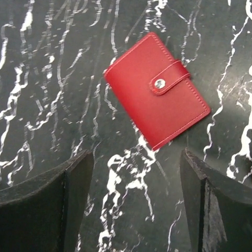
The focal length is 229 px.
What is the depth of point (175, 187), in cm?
25.9
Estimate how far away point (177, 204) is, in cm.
26.0
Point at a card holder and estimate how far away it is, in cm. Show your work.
Location: (155, 96)
Endpoints: (128, 50), (184, 130)
Size in the image = √((184 - 128)² + (130 - 50)²) = 98 px
Real size ≈ 10.4 cm
Depth = focal length × real size / size in the image = 229 × 10.4 / 98 = 24.3 cm
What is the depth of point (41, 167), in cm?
32.7
